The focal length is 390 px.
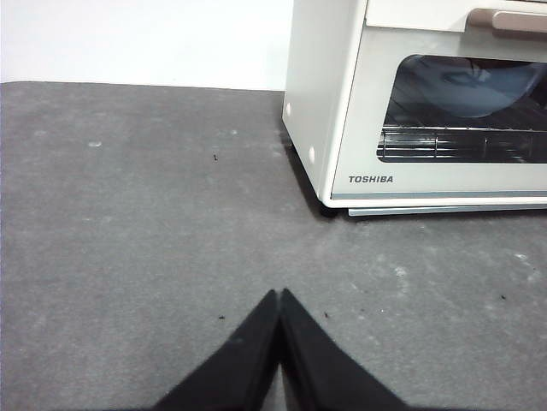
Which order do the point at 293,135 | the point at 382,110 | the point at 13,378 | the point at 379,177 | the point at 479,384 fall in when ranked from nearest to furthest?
1. the point at 13,378
2. the point at 479,384
3. the point at 382,110
4. the point at 379,177
5. the point at 293,135

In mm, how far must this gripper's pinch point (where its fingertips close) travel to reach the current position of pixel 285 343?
25

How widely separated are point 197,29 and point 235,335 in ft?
2.136

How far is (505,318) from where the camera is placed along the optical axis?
0.955 ft

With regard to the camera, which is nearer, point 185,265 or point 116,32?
point 185,265

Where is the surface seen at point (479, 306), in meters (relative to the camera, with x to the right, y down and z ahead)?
(0.153, 0.077, 0.299)

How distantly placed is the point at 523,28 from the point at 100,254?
1.132 feet

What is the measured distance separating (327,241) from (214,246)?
10.1cm

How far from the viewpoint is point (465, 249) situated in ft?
1.178

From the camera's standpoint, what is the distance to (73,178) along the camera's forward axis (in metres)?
0.403

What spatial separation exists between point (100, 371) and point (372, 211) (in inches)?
9.89

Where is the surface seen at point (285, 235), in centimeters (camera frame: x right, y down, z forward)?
(0.5, 2.7, 35.4)

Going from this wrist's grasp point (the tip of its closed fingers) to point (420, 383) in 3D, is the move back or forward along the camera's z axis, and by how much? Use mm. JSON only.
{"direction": "forward", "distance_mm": 116}

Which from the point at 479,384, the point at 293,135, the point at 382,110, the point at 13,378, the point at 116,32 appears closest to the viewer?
the point at 13,378

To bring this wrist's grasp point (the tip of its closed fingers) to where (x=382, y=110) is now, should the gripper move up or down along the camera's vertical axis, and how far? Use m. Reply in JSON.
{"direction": "up", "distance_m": 0.104}

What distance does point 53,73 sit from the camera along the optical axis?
64.5cm

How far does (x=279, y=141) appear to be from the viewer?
0.530 meters

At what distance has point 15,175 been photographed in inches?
15.68

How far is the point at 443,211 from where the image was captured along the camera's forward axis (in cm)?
37.9

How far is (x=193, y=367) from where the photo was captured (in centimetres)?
23.5

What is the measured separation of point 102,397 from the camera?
0.704 ft

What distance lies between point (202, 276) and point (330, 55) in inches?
7.94

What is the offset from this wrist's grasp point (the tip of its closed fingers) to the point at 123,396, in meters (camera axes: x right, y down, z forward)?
(-0.088, 0.076, 0.093)

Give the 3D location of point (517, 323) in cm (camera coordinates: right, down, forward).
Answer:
(17.5, 8.7, 28.8)

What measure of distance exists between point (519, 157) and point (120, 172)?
39.6 centimetres

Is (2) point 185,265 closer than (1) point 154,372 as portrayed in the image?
No

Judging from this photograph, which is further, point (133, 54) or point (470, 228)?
point (133, 54)
